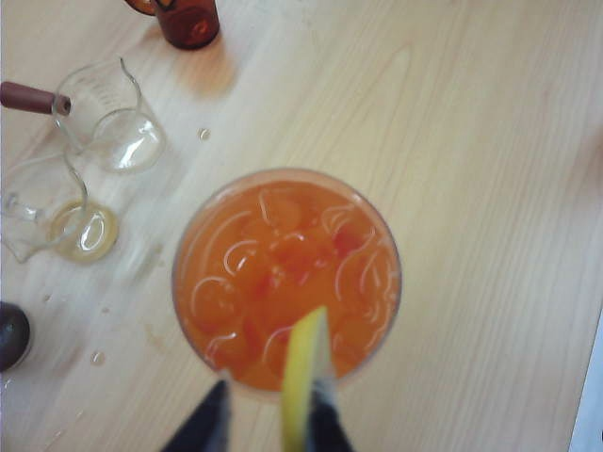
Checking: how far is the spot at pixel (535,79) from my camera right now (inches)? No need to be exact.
15 in.
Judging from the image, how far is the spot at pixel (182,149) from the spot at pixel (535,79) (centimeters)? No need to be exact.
31 cm.
